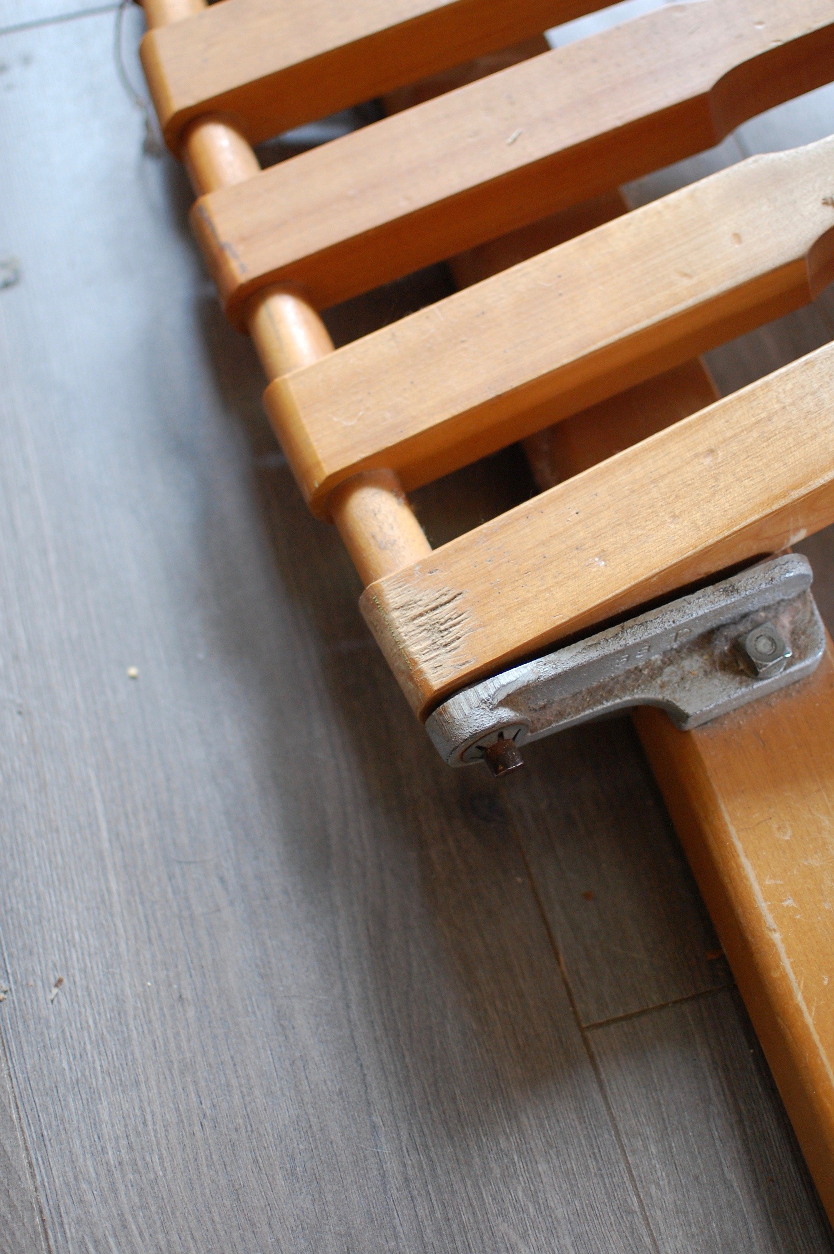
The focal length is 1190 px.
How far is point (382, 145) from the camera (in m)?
0.362
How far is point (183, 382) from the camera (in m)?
0.421
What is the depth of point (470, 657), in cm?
30.8
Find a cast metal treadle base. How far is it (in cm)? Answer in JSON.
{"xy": [647, 666], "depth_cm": 32.5}
